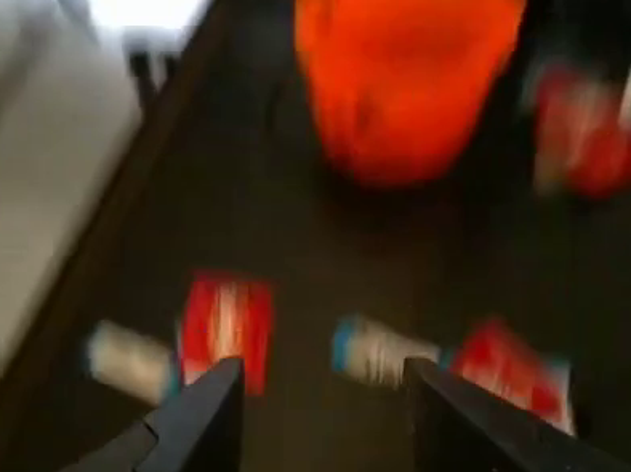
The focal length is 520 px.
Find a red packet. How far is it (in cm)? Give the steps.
Pixel: (228, 317)
Edge pixels: (182, 328), (268, 338)
Size in the image = √((268 − 182)² + (338 − 328)²) = 87 px
Physical size ≈ 7.7 cm
Depth = focal length × physical size / size in the image = 520 × 7.7 / 87 = 46.0 cm
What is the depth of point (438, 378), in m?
0.090
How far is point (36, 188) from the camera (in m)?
1.705
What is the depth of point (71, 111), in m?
1.832
